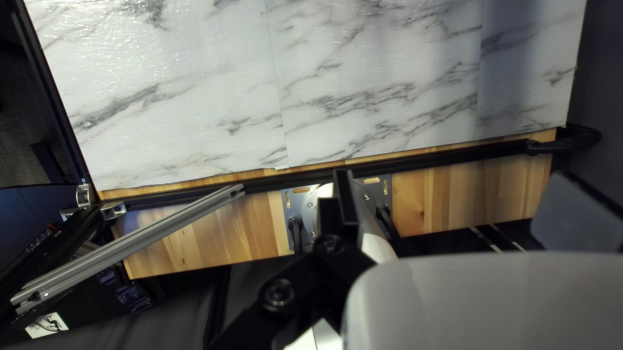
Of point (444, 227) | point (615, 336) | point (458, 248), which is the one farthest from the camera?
point (458, 248)

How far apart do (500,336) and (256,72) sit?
0.48 metres

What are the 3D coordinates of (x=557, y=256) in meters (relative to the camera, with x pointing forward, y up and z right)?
(0.079, -0.018, 0.055)

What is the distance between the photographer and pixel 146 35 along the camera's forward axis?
465mm

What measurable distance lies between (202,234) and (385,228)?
0.32 metres

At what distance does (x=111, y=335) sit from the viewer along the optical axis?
3.073 feet

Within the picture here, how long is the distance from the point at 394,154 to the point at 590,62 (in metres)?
0.33

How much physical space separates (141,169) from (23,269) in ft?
0.67

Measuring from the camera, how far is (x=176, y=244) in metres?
0.60

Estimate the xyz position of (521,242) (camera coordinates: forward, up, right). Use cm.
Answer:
(91.6, -17.6, 54.6)

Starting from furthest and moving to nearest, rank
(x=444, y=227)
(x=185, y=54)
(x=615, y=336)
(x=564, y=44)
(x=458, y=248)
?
(x=458, y=248), (x=444, y=227), (x=564, y=44), (x=185, y=54), (x=615, y=336)

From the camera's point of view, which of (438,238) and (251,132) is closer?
(251,132)

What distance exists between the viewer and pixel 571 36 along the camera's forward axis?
52.4 cm

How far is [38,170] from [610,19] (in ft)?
5.89

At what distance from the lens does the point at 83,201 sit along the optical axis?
1.740ft

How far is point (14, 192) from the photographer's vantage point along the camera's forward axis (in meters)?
0.70

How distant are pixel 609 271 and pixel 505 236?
3.370 feet

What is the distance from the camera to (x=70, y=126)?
49.9 cm

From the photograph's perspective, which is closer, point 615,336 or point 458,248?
point 615,336

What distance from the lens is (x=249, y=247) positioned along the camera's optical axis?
614 mm

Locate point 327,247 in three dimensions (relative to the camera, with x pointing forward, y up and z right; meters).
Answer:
(0.102, -0.021, 0.005)

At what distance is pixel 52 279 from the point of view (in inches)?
13.26
